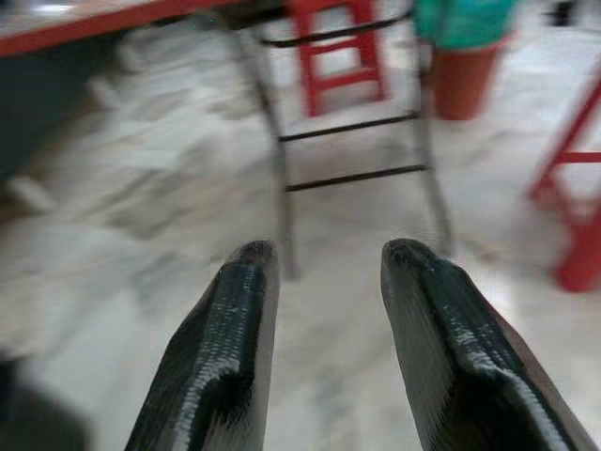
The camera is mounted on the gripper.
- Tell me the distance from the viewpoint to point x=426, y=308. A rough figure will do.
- That's 7 cm.
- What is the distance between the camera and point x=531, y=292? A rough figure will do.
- I'd say 91 cm.
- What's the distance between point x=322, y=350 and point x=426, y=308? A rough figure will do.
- ~86 cm
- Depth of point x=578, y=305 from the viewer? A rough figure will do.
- Maybe 87 cm.
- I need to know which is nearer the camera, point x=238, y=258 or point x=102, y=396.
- Point x=238, y=258 is closer to the camera.
